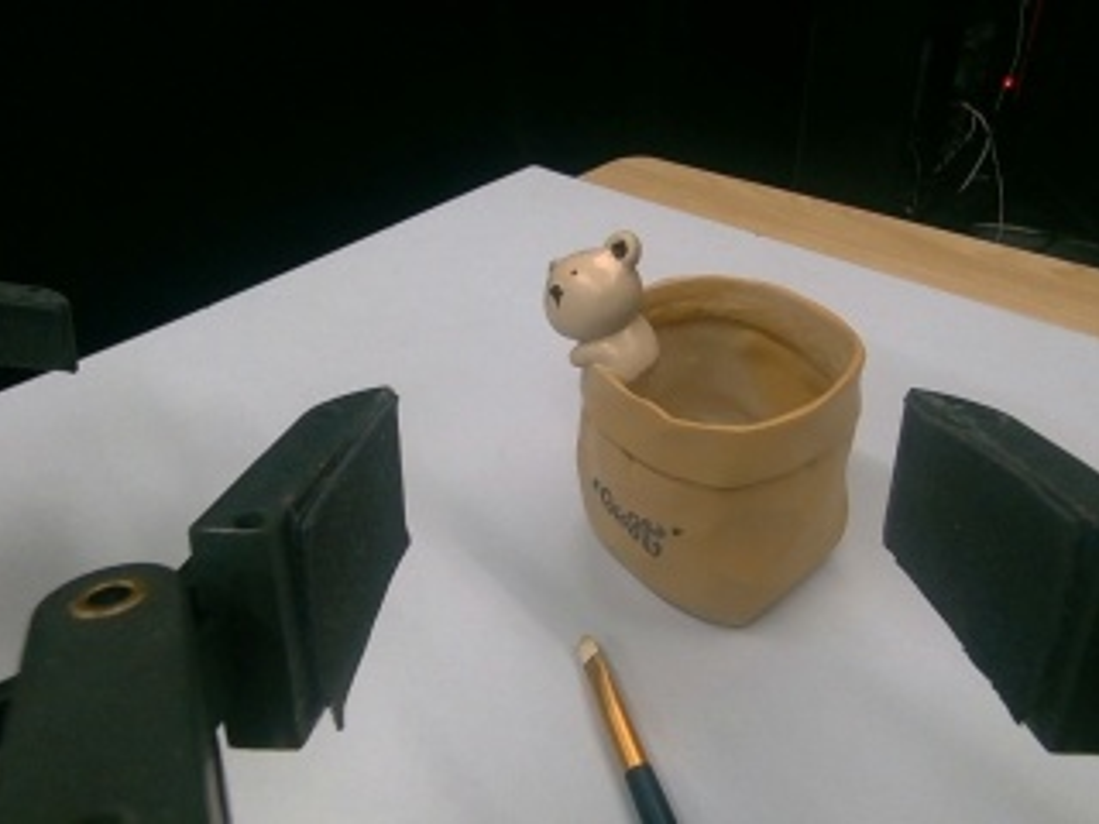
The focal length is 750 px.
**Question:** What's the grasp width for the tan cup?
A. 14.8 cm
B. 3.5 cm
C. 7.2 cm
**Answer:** C

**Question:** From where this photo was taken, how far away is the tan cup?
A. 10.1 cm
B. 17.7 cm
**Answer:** B

